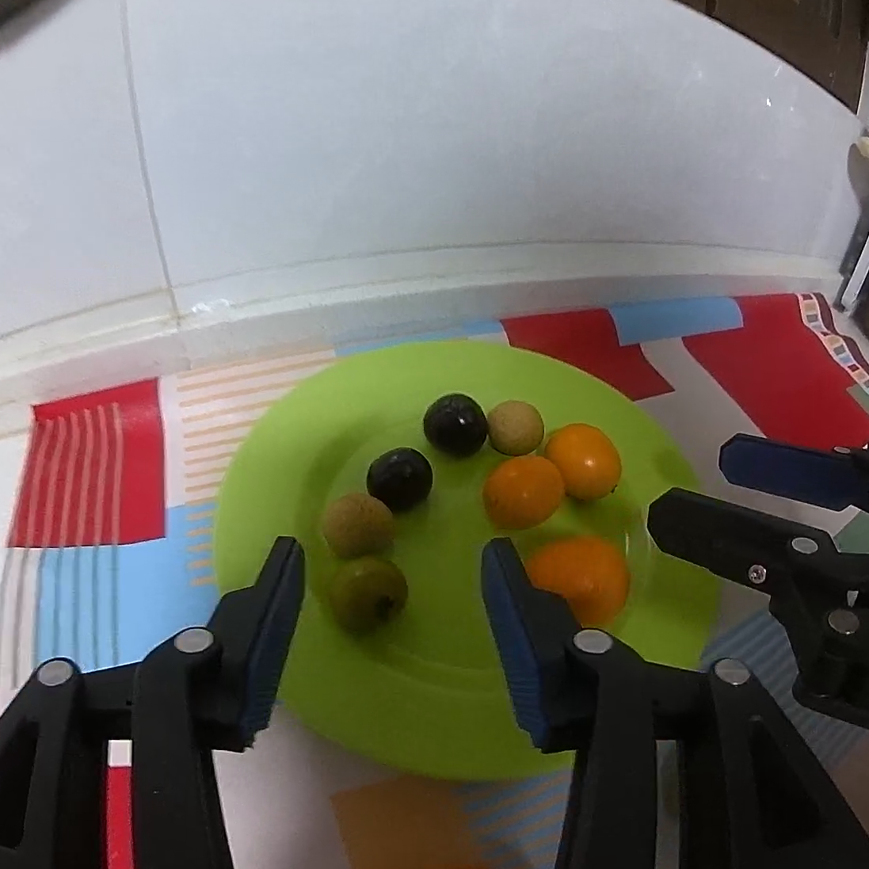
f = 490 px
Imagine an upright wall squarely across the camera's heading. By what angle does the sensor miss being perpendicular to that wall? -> Approx. 43 degrees
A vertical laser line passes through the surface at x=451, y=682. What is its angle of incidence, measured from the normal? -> Approx. 23 degrees
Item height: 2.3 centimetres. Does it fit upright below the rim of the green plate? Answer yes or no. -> No
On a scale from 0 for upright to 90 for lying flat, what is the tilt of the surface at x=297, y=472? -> Approx. 73 degrees
